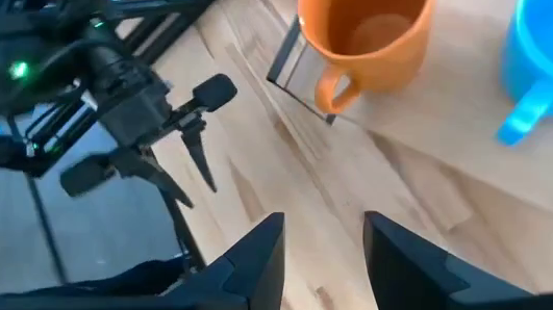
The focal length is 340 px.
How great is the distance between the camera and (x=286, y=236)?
18.78 inches

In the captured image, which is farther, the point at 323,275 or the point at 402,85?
the point at 323,275

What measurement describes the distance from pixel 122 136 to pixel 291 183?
25.0cm

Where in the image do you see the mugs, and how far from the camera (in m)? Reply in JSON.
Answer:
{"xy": [367, 27], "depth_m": 0.286}

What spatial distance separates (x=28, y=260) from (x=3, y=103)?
2.450 metres

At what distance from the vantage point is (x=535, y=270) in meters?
0.345

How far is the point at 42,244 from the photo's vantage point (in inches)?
84.60

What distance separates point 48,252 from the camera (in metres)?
2.108

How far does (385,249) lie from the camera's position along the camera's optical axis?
0.083m

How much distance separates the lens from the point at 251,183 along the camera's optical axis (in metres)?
0.514

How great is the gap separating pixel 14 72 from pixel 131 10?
32.0 cm

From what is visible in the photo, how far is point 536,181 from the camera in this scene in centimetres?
23.7

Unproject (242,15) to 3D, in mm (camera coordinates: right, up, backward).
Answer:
(-55, 229, -567)

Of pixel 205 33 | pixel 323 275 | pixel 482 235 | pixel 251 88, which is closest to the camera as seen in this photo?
pixel 482 235

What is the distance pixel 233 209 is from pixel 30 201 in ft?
7.656

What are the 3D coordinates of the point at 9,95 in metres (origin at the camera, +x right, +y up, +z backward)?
(-0.199, 0.044, -0.265)

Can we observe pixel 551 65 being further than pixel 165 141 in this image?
No

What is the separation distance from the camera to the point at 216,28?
0.587m
